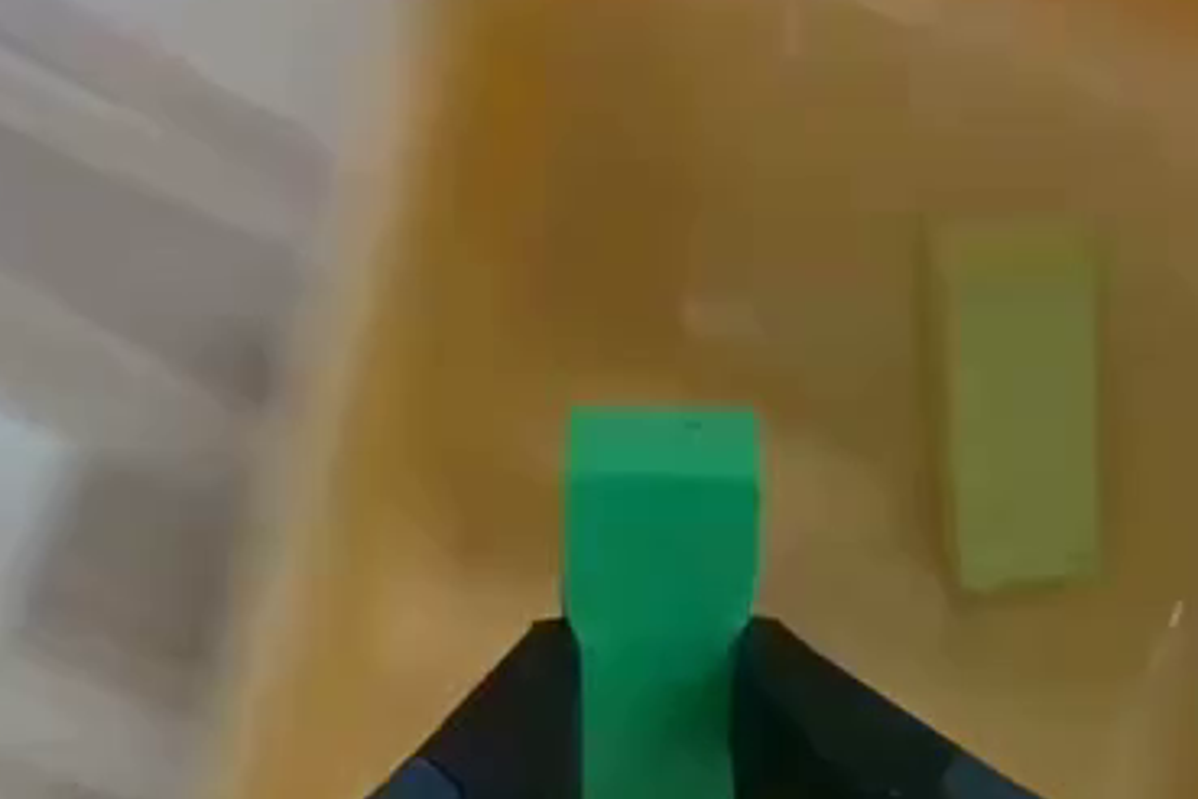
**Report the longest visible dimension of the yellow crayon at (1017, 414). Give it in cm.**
Looks like 5.1 cm.

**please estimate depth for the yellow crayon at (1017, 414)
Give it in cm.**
Depth: 14.6 cm.

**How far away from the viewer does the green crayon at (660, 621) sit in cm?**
That's 10.3 cm.

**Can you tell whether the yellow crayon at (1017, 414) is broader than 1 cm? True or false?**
true

